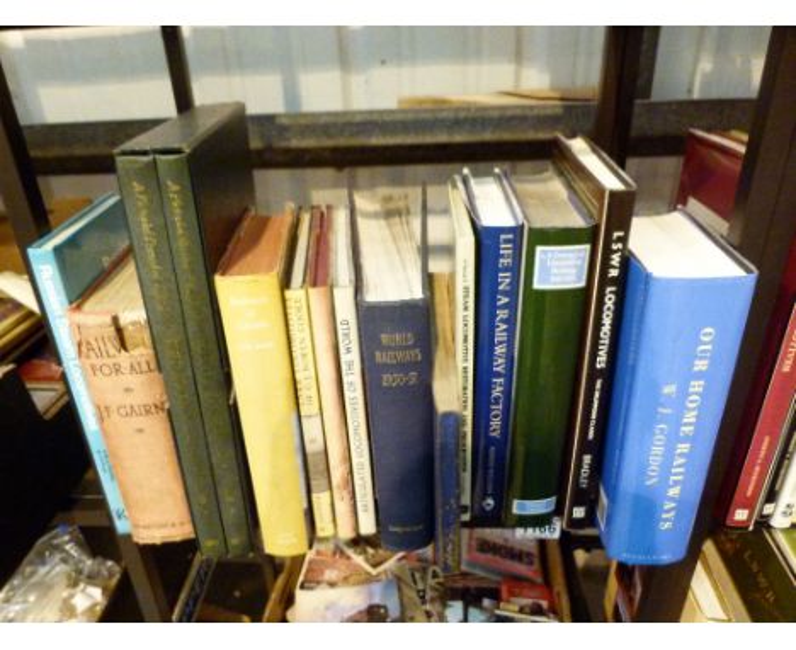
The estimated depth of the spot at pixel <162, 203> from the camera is 515 millimeters.
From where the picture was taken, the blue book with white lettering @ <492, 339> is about 577 millimeters away.
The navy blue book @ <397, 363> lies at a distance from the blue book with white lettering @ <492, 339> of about 74 millimeters.
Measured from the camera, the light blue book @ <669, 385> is 544 millimeters away.
